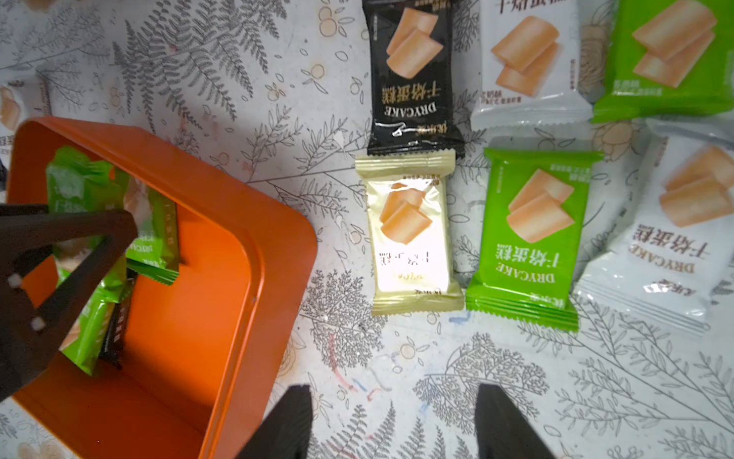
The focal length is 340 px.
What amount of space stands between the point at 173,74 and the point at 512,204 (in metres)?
0.24

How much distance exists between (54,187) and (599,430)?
1.066 feet

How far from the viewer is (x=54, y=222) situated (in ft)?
0.56

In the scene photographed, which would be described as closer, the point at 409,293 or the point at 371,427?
the point at 409,293

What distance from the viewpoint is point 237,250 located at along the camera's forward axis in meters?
0.24

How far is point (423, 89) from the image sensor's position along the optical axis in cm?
16.7

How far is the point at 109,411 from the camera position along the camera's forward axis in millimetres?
269

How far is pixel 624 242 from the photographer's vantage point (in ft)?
0.48

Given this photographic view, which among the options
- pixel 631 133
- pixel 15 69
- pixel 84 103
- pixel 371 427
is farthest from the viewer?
pixel 15 69

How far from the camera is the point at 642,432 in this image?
0.552ft

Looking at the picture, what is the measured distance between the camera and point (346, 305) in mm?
221

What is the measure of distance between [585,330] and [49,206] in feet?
1.01

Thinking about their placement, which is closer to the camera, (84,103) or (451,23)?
(451,23)

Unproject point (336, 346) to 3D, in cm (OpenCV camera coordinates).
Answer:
(-1.8, 7.0, 22.8)

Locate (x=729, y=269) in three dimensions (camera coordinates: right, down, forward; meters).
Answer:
(0.167, 0.017, 0.144)

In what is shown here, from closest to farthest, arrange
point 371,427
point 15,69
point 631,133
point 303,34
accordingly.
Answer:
point 631,133 < point 303,34 < point 371,427 < point 15,69

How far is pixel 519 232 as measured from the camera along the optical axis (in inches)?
6.35

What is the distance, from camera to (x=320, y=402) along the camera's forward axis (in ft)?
0.78

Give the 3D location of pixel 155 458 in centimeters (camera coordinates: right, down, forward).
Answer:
(-14.2, 14.4, 25.3)

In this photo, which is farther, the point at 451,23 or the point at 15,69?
the point at 15,69

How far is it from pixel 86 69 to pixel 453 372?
33.8 cm

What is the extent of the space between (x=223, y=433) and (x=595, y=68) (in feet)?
0.87

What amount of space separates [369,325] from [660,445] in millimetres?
162
